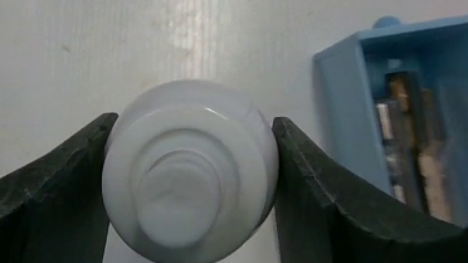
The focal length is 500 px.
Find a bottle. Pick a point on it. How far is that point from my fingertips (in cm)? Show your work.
Where the fingertips would meet: pixel (194, 128), depth ≈ 14.9 cm
Bottle: pixel (190, 174), depth ≈ 10.5 cm
Ahead = object depth - fingertip depth = 10.5 - 14.9 = -4.4 cm
Right of the fingertips ≈ 0.1 cm
Down from the fingertips ≈ 0.4 cm
Distance = sqrt(ahead^2 + right^2 + down^2) = sqrt((-4.4)^2 + 0.1^2 + 0.4^2) = 4.4 cm
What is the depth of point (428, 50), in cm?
31.2
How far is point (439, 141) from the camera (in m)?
0.280
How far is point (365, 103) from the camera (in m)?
0.254
